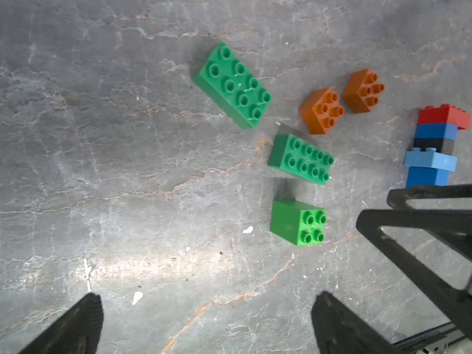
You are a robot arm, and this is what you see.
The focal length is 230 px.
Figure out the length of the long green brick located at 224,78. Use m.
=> about 0.06 m
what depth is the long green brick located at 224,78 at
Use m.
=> about 0.18 m
